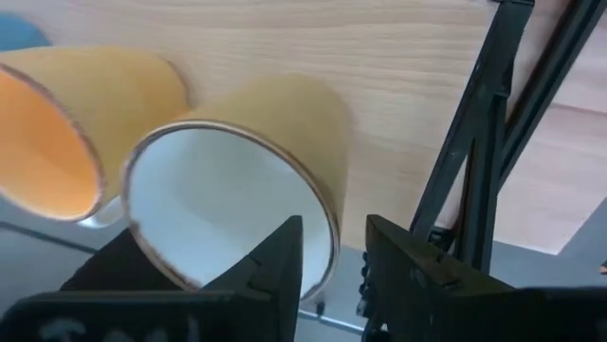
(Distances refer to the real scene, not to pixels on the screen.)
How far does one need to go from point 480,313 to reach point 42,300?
5.9cm

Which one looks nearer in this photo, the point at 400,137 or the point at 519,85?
the point at 400,137

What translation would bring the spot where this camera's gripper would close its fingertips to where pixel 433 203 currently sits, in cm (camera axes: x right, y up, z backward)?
(7.3, -0.2, -8.8)

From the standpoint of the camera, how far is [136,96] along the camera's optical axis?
0.180 meters

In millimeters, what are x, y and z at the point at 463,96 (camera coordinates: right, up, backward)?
(99, 47, -189)

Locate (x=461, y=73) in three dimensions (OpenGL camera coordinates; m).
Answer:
(0.096, 0.060, -0.186)

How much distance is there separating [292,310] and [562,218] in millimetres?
437

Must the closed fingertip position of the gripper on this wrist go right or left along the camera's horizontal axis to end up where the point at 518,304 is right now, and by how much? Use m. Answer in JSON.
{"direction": "right", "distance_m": 0.017}

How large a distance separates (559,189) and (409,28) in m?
0.312

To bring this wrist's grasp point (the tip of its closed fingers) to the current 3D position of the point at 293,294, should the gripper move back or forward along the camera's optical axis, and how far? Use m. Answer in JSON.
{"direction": "back", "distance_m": 0.031}

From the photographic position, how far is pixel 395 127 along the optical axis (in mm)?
213

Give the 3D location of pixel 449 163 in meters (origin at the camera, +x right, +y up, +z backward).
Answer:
(0.085, 0.005, -0.181)

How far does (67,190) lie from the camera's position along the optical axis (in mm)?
172

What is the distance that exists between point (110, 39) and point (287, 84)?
153mm

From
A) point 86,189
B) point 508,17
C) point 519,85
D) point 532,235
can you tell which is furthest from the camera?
point 532,235

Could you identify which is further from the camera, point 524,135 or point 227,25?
point 524,135

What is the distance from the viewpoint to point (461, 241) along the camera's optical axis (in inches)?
9.58

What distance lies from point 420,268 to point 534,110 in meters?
0.331

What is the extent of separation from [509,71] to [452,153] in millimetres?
149

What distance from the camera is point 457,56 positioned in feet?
0.595

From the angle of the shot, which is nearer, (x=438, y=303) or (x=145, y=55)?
(x=438, y=303)

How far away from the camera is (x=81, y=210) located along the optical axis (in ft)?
0.539

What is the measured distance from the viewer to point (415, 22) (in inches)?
7.02

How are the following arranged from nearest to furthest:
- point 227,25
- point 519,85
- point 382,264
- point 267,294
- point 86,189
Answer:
point 267,294 → point 382,264 → point 86,189 → point 227,25 → point 519,85

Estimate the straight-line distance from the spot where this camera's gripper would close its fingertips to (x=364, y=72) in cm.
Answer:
12.6

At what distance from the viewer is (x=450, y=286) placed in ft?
0.191

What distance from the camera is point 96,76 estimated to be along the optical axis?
0.534ft
